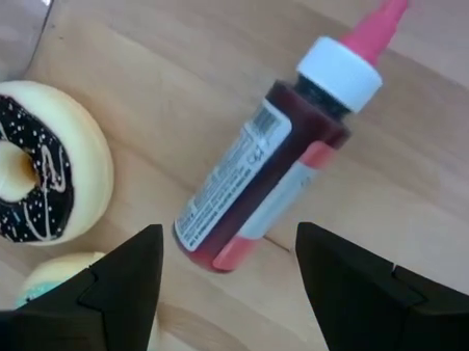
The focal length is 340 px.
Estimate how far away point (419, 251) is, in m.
0.14
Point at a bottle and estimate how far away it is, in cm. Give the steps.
Location: (295, 133)
Opposite edges: (264, 100), (330, 157)
Size in pixels = √((330 − 264)² + (157 − 100)²) = 87 px
Actual size ≈ 3.1 cm
Depth = focal length × actual size / size in pixels = 340 × 3.1 / 87 = 12.1 cm
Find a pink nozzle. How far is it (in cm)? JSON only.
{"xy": [367, 41], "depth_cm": 11.4}
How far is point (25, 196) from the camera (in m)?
0.16
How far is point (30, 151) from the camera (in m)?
0.15
